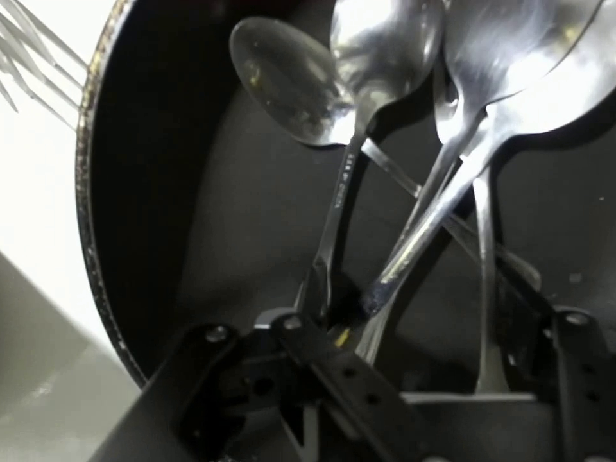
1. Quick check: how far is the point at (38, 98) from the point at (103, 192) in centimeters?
5.5
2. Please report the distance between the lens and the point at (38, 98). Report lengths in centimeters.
16.3
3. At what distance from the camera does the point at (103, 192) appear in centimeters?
13.5
